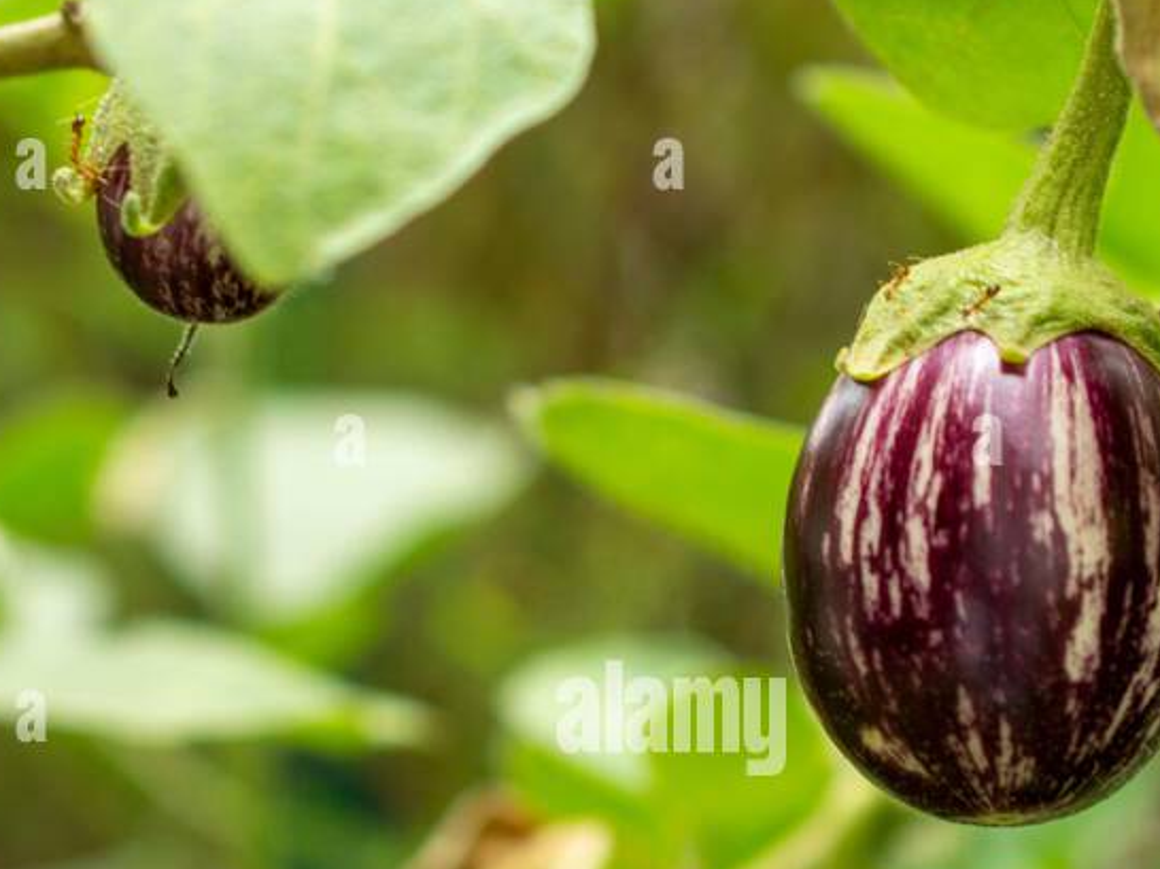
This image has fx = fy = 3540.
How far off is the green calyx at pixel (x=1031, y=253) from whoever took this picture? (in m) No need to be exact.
0.43 m
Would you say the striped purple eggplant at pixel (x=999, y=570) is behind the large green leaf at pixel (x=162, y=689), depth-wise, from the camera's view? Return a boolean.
false
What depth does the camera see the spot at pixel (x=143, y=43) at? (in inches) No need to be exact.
14 in
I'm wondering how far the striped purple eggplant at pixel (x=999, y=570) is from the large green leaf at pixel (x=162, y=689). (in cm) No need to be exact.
25 cm
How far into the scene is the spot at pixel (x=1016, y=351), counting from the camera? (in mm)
421 mm
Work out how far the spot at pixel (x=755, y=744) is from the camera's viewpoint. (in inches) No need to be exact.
26 in
